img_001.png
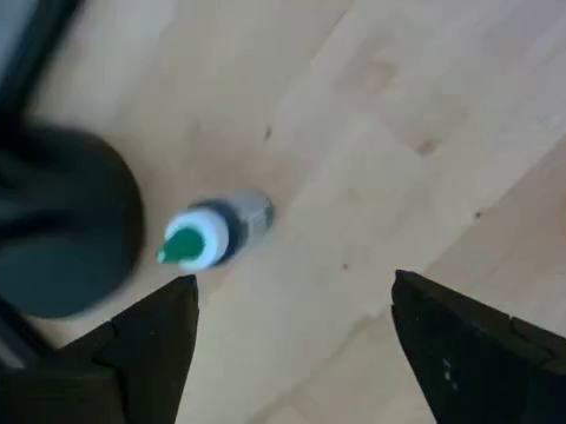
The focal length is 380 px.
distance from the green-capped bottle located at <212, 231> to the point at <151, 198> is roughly 5.1 inches
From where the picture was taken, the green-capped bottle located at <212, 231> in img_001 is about 6.6 inches away.
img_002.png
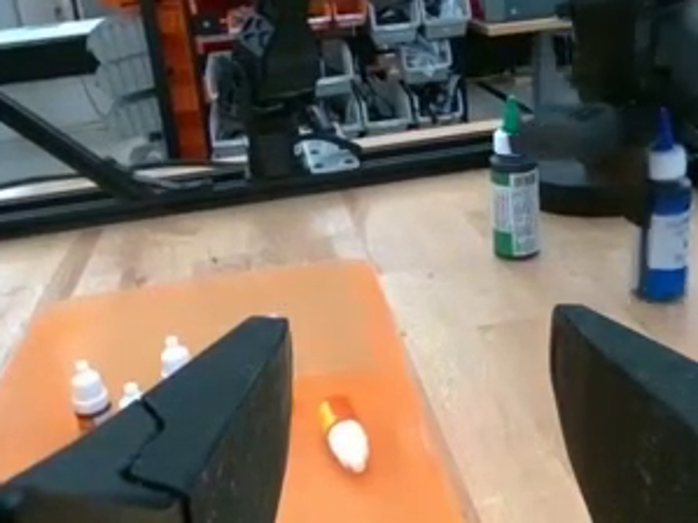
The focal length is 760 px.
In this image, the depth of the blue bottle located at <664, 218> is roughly 18.4 inches.
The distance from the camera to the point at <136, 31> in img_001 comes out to 10.2 inches.
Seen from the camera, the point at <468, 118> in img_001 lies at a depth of 8.9 inches.
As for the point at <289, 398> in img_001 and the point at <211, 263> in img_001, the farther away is the point at <289, 398> in img_001.
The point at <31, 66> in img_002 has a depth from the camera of 181.8 inches.
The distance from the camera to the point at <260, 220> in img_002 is 28.0 inches.
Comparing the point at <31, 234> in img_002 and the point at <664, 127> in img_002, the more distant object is the point at <31, 234> in img_002.
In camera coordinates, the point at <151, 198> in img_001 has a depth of 10.9 inches.
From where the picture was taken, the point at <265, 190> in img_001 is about 10.2 inches away.
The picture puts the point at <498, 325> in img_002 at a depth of 19.0 inches.
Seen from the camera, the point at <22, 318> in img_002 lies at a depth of 22.7 inches.
